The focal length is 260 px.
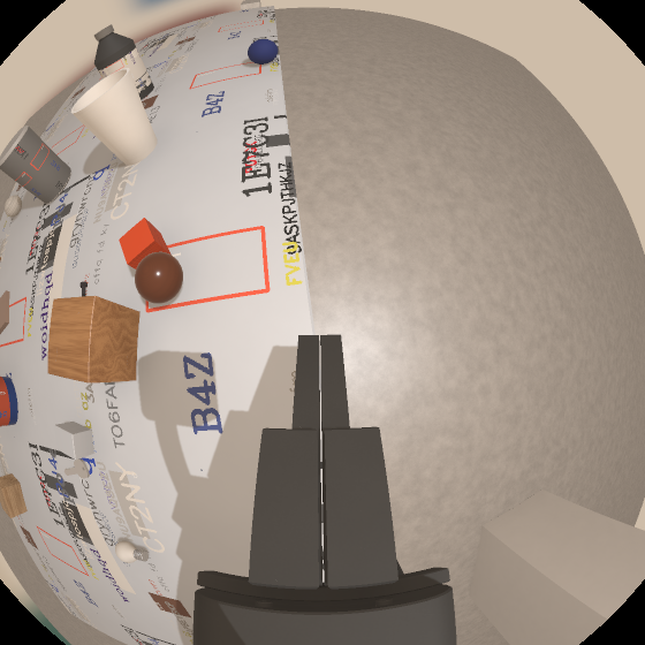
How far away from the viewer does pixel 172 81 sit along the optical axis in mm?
237

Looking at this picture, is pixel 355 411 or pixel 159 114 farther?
pixel 355 411

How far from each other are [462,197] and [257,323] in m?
1.261

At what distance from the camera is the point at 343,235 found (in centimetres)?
93.9

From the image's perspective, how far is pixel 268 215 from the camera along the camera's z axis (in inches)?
7.87

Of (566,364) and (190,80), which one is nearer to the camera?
(190,80)

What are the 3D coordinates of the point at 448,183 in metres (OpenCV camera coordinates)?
(0.618, -0.680, 1.024)

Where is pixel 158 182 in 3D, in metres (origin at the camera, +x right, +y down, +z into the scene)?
(-0.172, -0.146, 0.202)

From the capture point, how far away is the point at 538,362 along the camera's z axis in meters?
0.911

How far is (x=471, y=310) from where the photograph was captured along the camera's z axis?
92.5 cm

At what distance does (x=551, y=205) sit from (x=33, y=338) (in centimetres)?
222.6

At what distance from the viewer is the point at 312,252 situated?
3.021ft

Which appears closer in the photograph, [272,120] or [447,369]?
[272,120]

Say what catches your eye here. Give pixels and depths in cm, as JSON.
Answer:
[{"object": "key", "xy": [78, 469], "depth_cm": 14.7}, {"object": "block", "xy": [92, 340], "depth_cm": 12.2}, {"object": "ball", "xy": [158, 278], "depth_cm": 15.1}, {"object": "cup", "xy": [126, 126], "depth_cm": 15.0}]

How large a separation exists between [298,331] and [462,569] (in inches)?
61.15

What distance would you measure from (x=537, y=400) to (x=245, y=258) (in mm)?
1355

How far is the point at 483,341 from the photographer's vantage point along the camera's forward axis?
0.908 m

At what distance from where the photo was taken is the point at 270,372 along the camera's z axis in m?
0.181
